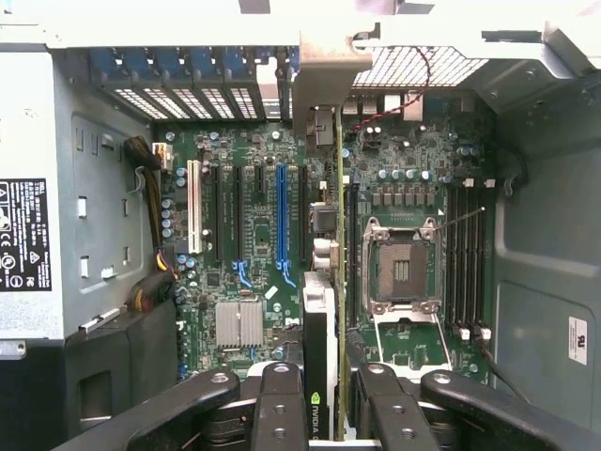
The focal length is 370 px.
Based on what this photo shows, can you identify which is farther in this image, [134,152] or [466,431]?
[134,152]

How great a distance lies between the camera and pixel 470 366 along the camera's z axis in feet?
1.197

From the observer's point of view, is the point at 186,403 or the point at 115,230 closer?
the point at 186,403

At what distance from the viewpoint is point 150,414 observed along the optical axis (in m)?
0.083

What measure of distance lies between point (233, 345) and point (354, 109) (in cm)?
24.9

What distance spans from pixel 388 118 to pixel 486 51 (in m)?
0.130

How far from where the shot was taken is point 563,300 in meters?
0.271

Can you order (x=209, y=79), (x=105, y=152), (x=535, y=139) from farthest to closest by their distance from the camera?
(x=535, y=139) → (x=105, y=152) → (x=209, y=79)

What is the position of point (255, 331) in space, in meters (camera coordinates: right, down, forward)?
(-0.042, 0.097, 0.355)

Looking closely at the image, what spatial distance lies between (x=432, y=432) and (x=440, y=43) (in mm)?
200

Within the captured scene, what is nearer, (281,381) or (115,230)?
(281,381)

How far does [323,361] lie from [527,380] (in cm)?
27.8

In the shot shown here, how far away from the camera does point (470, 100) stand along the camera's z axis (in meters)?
0.328

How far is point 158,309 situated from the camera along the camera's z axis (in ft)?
0.978

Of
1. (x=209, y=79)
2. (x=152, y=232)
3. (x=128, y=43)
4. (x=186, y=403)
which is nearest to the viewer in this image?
(x=186, y=403)

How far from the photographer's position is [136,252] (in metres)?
0.316

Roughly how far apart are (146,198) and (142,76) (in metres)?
0.126

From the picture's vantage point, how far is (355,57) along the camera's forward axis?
112 mm

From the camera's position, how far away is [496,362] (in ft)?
1.180

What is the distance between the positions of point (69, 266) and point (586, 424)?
0.349 metres

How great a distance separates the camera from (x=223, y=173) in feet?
1.155

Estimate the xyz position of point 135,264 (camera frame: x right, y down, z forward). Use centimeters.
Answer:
(-13.9, 2.9, 31.3)

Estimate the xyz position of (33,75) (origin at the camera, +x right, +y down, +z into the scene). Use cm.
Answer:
(-14.8, -8.6, 20.3)
